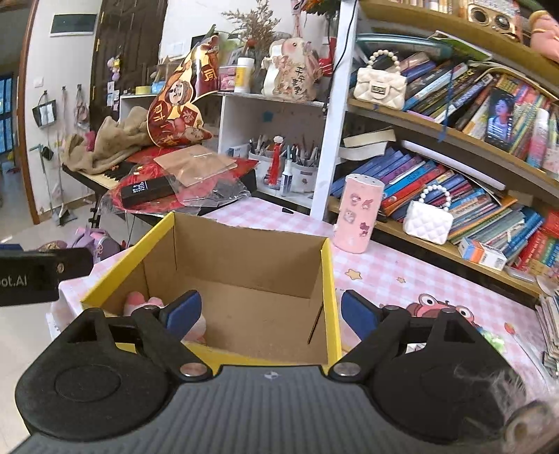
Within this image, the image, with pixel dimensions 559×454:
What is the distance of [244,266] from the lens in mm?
406

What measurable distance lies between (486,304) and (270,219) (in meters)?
0.60

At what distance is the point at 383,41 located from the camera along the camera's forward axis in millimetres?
462

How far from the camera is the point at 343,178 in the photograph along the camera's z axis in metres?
0.73

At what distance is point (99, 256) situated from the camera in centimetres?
95.9

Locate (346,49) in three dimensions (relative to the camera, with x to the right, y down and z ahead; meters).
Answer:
(0.183, -0.442, 0.497)

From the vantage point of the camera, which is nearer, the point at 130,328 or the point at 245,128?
the point at 130,328

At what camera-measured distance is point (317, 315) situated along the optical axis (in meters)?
0.31

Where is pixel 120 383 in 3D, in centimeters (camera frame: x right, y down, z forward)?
(-3.5, 3.5, 4.6)

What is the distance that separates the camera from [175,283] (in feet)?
1.36

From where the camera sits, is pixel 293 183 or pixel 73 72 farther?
pixel 73 72

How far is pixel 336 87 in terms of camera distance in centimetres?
55.4

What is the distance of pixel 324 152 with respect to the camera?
2.091 feet

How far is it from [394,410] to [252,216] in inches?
25.43

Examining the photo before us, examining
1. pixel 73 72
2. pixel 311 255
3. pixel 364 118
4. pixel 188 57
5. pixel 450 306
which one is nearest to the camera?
pixel 311 255

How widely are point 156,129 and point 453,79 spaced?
3.193ft

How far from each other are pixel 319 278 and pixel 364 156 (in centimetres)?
40.8
